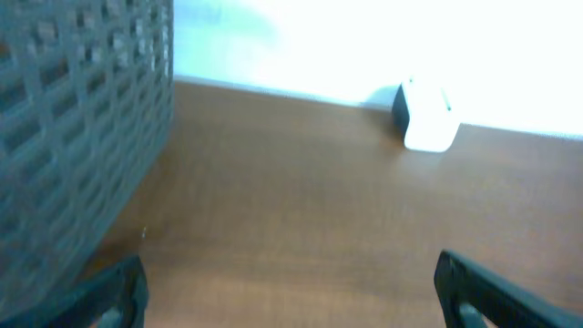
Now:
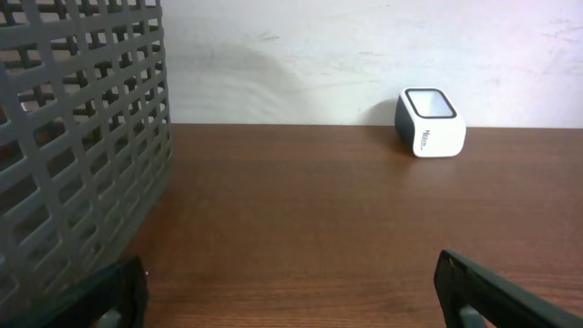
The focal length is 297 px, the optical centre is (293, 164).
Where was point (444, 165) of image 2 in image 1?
[430, 158]
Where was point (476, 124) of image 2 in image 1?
[469, 121]
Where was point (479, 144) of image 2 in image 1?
[467, 142]
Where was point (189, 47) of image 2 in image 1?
out of view
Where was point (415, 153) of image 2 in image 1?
[406, 145]
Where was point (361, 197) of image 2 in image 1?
[349, 181]
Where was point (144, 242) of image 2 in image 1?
[141, 202]
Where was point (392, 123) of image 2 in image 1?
[389, 109]
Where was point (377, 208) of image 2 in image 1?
[363, 194]
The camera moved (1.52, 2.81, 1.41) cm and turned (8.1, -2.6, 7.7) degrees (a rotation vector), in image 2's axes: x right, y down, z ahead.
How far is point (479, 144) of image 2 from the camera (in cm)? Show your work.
Same point in image 1: (467, 142)
Lens distortion: small
With the camera's turn undone = (467, 142) rotated by (-8.1, 2.6, -7.7) degrees = (483, 159)
Shift in y = 159 - 144 = 15 px
Pixels from centre = 159 - 164 = -5 px
Depth = (focal length * move down - pixels from centre * move ahead) / shift = (297 * 2.81 - (-5) * 1.41) / 15 = (834.57 - (-7.05)) / 15 = 841.62 / 15 = 56.1 cm
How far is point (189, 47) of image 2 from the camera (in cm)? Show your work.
Same point in image 1: out of view, so can't triangulate
Estimated depth ~ 57.6 cm
